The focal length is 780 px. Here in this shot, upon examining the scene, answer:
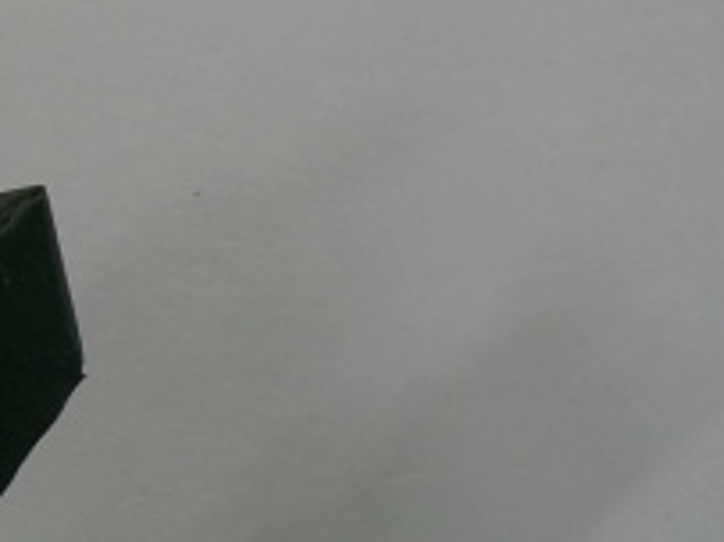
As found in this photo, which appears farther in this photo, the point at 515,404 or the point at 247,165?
the point at 247,165

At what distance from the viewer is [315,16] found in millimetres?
223

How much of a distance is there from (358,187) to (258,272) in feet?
0.109

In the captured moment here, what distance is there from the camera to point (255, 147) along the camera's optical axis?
0.650 feet

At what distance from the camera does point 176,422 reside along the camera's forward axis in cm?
16.0

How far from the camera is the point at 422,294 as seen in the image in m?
0.176

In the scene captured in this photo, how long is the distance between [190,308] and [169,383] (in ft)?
0.059

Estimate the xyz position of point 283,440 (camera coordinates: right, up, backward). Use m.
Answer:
(-0.016, -0.034, -0.158)

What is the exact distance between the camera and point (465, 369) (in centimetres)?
16.6

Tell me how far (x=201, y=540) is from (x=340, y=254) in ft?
0.226

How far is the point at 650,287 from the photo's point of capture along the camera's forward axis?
0.577 ft

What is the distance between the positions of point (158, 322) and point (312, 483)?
1.96 inches

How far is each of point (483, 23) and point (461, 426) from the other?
121 mm

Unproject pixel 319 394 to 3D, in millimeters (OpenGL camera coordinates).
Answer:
(-9, -26, -163)

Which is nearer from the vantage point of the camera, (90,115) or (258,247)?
(258,247)

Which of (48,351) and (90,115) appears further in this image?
(90,115)

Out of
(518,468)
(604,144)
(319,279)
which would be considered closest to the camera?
(518,468)

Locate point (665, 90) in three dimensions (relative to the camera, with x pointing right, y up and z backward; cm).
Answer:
(8.3, 4.9, -20.7)

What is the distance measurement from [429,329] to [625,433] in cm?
4.7

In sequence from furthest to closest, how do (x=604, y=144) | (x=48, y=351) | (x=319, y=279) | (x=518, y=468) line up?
(x=604, y=144), (x=319, y=279), (x=518, y=468), (x=48, y=351)

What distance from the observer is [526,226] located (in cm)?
18.5

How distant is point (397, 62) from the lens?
21.3 cm

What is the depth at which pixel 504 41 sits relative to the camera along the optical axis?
0.217 meters
